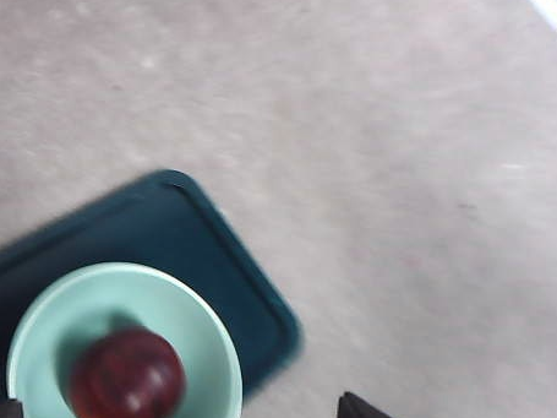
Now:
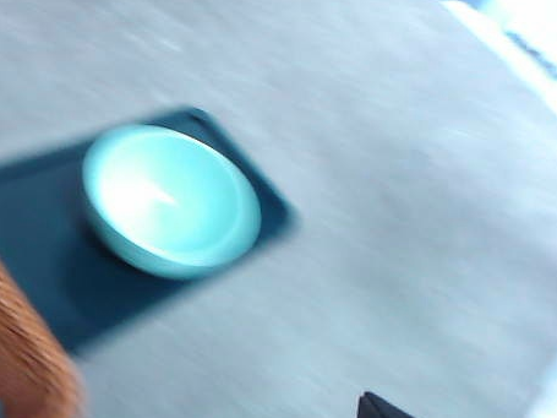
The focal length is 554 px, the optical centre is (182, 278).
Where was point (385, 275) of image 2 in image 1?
[410, 404]
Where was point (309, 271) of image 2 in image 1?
[314, 414]
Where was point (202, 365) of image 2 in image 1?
out of view
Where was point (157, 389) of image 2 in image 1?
out of view
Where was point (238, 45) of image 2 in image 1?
[239, 54]
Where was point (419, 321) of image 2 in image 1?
out of view
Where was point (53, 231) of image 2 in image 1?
out of view
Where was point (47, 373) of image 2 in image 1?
out of view
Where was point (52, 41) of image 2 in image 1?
out of view
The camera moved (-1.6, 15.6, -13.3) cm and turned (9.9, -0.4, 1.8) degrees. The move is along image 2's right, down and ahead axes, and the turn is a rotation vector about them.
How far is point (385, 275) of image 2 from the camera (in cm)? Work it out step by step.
Match in image 1: (410, 404)
Lens distortion: small
With the camera's turn undone = (410, 404) rotated by (-9.9, 0.4, -1.8) degrees = (433, 502)
Parallax in y = 502 − 275 = 227 px
Pixels from centre = 502 − 278 = 224 px
Depth = (focal length × move down − pixels from centre × move ahead) / parallax = (554 × 15.6 − 224 × (-13.3)) / 227 = (8642.4 − (-2979.2)) / 227 = 11621.6 / 227 = 51.2 cm
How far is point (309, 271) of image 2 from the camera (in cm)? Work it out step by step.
Match in image 1: (314, 414)
Lens distortion: small
With the camera's turn undone = (314, 414) rotated by (-9.9, 0.4, -1.8) degrees = (332, 517)
Parallax in y = 517 − 271 = 246 px
Pixels from centre = 517 − 278 = 239 px
Depth = (focal length × move down − pixels from centre × move ahead) / parallax = (554 × 15.6 − 239 × (-13.3)) / 246 = (8642.4 − (-3178.7)) / 246 = 11821.1 / 246 = 48.1 cm
